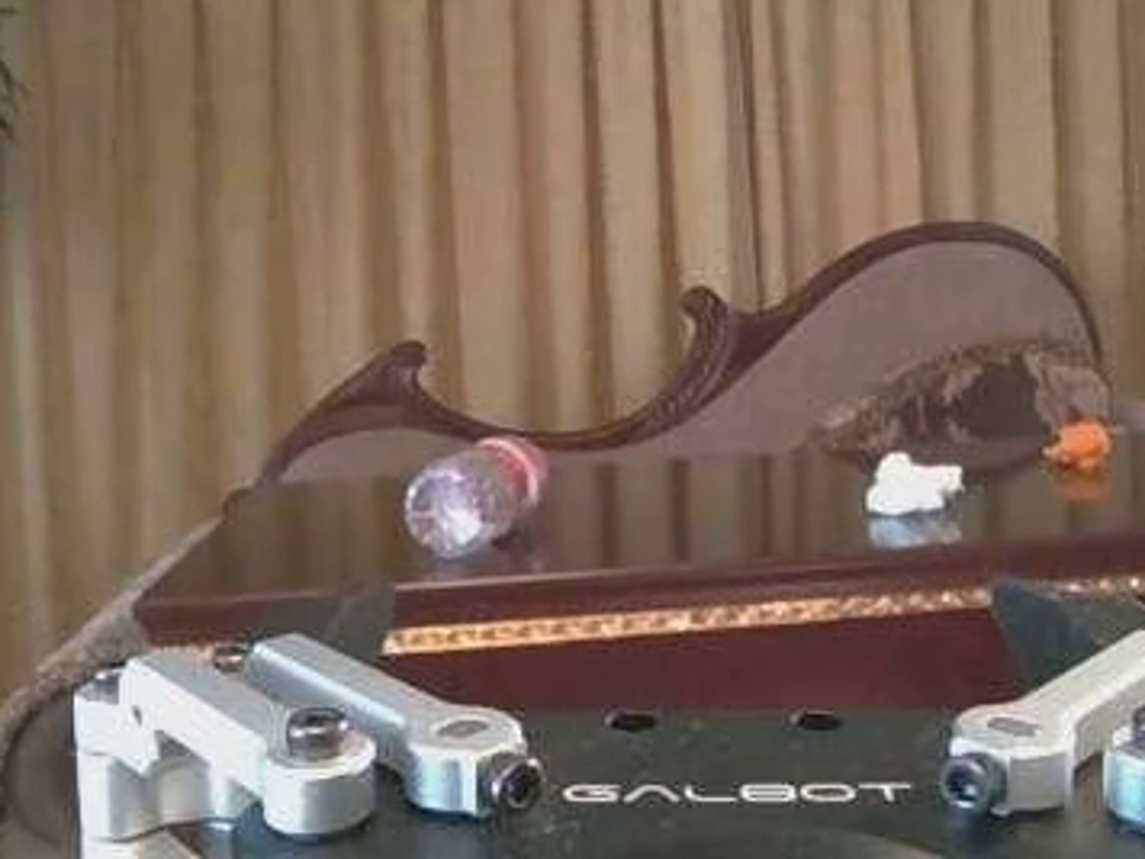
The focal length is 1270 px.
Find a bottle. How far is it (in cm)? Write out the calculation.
Location: (471, 497)
Edge pixels: (455, 452), (498, 538)
Size in the image = sqrt((498 - 455)**2 + (538 - 452)**2) = 96 px
Actual size ~ 6.6 cm
Distance from the camera = focal length * actual size / size in the image = 1270 * 6.6 / 96 = 87.3 cm
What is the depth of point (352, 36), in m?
2.85
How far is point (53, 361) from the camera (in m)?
2.75
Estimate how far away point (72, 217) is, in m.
2.77
